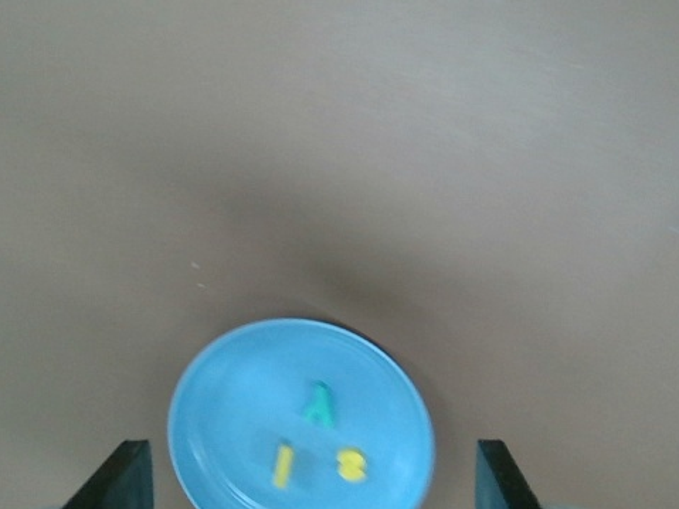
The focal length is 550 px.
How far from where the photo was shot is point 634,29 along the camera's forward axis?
356 mm

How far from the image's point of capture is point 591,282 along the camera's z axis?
39.1 centimetres

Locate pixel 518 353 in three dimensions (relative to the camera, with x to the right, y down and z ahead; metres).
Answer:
(0.133, 0.074, 0.406)

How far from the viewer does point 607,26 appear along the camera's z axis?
357mm

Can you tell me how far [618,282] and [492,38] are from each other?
19.4 centimetres

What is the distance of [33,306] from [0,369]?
64 mm

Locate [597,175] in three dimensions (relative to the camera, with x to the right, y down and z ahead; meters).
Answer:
(0.179, -0.055, 0.376)

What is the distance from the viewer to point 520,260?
1.289 feet

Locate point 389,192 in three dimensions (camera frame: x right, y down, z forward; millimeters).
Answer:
(36, -45, 394)

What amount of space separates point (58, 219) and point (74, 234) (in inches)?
0.66

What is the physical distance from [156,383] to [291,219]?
0.570 feet

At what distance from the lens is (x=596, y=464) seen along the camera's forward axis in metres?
0.417

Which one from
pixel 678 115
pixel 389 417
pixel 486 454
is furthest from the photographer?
pixel 389 417

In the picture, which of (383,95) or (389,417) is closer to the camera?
(383,95)

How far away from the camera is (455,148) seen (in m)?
0.383

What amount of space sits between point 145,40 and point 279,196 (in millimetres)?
147

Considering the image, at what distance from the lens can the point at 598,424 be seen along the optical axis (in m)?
0.411

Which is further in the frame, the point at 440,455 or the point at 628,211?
the point at 440,455

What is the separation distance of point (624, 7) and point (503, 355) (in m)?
0.253

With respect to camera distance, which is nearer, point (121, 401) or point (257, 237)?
point (257, 237)

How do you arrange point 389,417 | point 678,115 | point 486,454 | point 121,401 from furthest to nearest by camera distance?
1. point 121,401
2. point 389,417
3. point 678,115
4. point 486,454

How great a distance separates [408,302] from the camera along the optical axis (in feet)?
1.337

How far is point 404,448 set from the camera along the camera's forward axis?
1.382 ft
